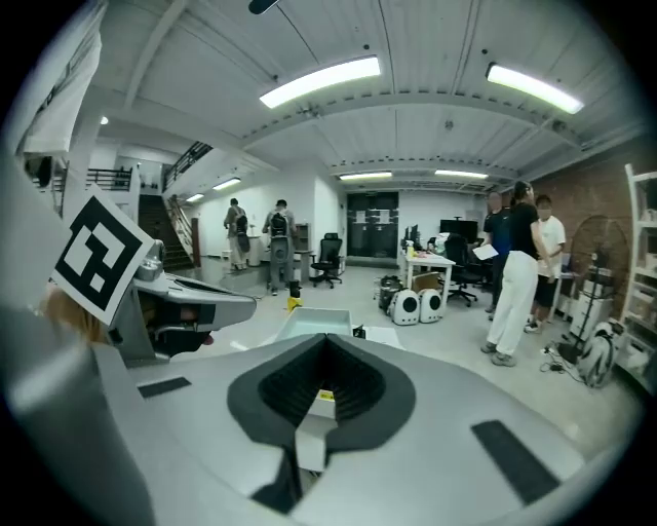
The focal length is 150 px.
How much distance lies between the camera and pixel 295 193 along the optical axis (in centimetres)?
317.6

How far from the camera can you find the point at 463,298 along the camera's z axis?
7.098 feet

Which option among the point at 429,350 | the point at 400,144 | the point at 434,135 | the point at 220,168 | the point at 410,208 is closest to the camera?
the point at 429,350

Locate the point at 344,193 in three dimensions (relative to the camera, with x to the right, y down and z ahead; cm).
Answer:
(44.4, -212.9, 466.8)

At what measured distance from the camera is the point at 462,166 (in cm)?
245.3

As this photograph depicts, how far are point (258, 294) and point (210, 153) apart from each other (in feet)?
9.692

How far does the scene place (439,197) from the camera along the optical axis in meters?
3.791

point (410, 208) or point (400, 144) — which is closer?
point (400, 144)

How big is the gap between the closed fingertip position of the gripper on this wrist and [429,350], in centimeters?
161.1

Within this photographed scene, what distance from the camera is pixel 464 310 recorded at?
1.769 meters

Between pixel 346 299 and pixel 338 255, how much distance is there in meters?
1.076

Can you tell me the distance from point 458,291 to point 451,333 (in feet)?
3.951

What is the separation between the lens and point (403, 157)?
9.283 ft

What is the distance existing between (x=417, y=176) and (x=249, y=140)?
12.522 feet

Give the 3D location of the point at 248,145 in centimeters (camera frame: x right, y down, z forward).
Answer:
(-135.4, -192.5, 205.8)

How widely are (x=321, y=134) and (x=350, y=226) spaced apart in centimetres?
293.1

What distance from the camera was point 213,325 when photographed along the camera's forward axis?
0.337 ft

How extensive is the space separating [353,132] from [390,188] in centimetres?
237.9

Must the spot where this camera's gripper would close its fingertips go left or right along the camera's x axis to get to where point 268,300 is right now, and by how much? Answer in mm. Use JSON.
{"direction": "left", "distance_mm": 961}

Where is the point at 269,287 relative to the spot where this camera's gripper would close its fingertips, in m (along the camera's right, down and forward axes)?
(-1.176, 0.455, 2.778)

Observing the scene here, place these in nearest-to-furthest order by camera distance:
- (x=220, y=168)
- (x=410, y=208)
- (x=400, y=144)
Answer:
(x=400, y=144)
(x=220, y=168)
(x=410, y=208)

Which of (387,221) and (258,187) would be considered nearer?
(258,187)

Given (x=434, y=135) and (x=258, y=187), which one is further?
(x=258, y=187)

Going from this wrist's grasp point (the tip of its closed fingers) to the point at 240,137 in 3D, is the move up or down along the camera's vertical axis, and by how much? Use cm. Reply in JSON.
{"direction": "up", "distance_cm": 216.7}

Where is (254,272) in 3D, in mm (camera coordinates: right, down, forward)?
(-1514, 233, 2900)

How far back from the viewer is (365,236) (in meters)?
4.722

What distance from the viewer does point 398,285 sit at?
2030 millimetres
